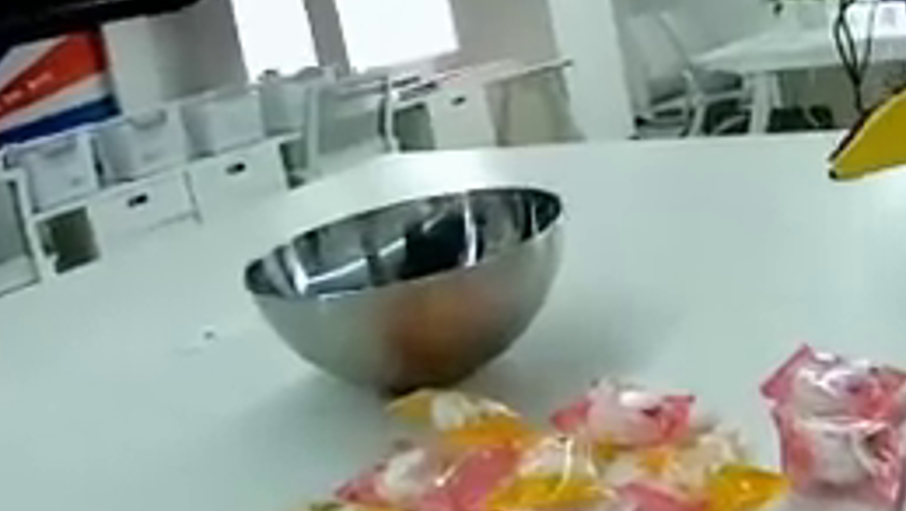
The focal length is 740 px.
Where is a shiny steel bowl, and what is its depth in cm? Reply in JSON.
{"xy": [397, 299], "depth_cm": 35.8}
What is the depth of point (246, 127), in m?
2.821
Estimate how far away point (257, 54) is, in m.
5.830
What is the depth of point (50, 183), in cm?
220.8
